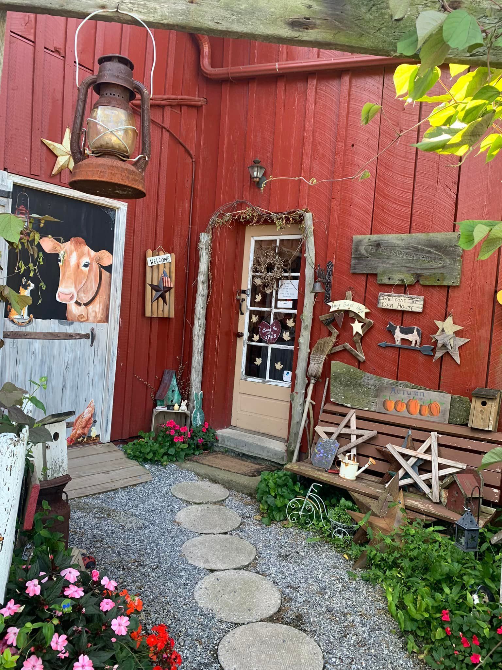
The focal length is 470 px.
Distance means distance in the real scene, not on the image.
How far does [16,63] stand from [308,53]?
2.66 m

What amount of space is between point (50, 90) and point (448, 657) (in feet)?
15.5

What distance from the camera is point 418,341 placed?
3955mm

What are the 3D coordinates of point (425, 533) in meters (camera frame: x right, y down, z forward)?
(1.03, 1.17, 2.77)

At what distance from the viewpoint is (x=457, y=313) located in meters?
3.80

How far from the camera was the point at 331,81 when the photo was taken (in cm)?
454

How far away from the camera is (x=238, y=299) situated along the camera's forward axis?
541 cm

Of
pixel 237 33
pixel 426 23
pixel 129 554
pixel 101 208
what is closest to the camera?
pixel 426 23

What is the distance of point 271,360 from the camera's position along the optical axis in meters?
5.11

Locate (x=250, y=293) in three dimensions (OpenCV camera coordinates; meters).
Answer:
(0.00, -0.47, 5.34)

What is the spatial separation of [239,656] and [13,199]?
3.57m

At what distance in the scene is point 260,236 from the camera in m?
5.26

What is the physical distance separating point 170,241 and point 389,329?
8.37 ft

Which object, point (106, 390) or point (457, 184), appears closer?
point (457, 184)

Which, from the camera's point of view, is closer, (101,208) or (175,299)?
(101,208)

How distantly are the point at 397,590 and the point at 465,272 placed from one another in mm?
2441

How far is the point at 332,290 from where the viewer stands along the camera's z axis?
4434 millimetres

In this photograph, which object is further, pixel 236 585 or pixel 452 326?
pixel 452 326

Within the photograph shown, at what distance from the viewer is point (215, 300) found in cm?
527

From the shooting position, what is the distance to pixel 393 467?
3621 mm

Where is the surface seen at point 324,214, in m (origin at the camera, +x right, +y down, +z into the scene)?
(0.71, -1.17, 4.55)

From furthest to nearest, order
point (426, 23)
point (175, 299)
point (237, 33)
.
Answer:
point (175, 299)
point (237, 33)
point (426, 23)

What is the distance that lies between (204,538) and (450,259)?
113 inches
